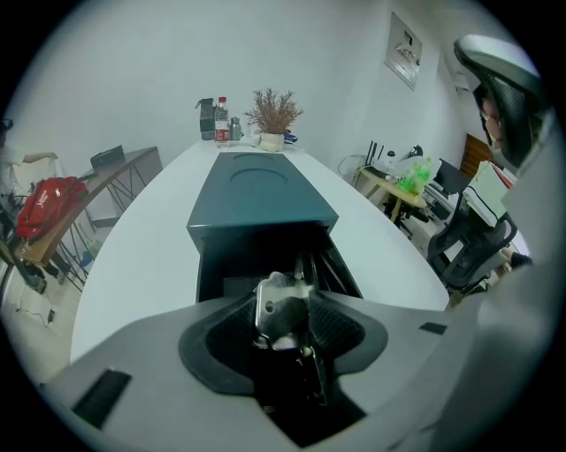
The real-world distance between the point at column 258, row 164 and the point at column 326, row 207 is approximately 157 millimeters.
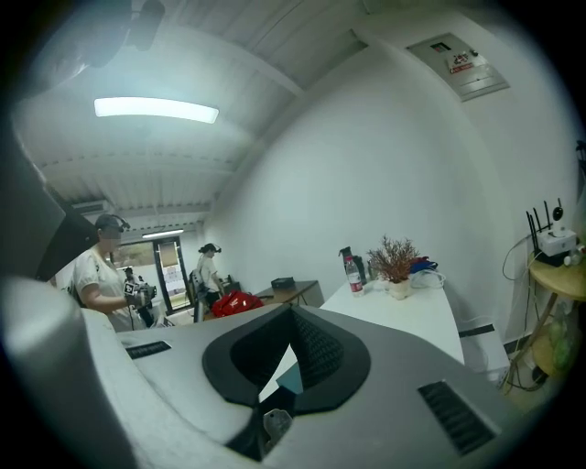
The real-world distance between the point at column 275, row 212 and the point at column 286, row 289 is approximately 1023 millimeters.
